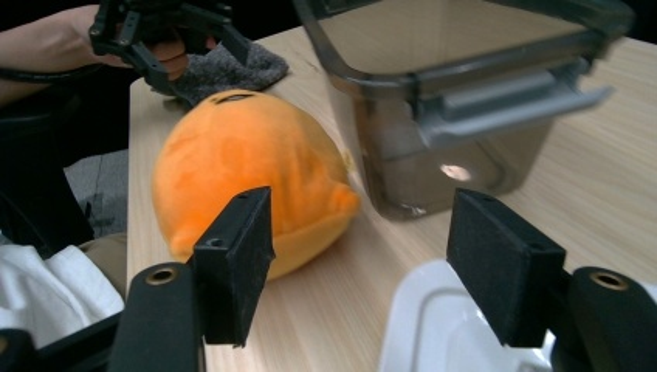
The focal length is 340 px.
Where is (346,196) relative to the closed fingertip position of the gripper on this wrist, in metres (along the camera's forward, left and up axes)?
(0.089, -0.002, 0.000)

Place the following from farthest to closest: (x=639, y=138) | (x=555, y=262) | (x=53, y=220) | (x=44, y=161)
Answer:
(x=53, y=220), (x=44, y=161), (x=639, y=138), (x=555, y=262)

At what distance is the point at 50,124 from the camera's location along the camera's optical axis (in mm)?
399

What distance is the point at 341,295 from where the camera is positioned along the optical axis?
22.4 centimetres

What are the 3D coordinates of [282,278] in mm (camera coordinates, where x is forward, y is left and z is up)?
(241, 33, -66)

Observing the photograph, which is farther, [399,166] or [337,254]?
[337,254]

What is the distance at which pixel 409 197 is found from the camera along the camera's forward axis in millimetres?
240

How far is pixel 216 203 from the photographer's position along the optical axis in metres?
0.18

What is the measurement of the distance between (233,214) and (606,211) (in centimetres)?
27.0

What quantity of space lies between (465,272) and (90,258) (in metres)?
0.42

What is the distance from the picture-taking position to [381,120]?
187 millimetres

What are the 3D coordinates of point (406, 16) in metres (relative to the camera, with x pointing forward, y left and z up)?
(0.359, -0.084, 0.181)

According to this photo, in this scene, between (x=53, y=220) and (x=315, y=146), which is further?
(x=53, y=220)

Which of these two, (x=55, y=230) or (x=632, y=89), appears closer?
(x=632, y=89)

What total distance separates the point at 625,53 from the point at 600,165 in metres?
0.22

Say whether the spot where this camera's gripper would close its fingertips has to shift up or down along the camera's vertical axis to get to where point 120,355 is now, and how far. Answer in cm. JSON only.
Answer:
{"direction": "down", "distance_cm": 1.8}

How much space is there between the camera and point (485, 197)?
0.09 metres

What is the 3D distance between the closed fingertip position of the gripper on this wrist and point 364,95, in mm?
75

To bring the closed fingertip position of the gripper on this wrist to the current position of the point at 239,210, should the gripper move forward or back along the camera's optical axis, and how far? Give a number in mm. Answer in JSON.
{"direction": "back", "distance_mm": 26}

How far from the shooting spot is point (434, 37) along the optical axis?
0.37 meters

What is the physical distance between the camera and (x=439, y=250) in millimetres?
237

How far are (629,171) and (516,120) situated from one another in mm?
181

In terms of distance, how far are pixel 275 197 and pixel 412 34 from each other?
0.28m

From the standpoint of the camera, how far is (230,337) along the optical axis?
7.2cm

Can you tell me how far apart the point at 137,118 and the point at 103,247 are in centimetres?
17.8

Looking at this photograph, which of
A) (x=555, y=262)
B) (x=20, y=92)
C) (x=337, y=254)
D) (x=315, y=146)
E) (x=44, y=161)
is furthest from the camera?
(x=44, y=161)

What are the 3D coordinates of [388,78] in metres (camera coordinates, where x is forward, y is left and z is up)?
(0.161, -0.029, 0.052)
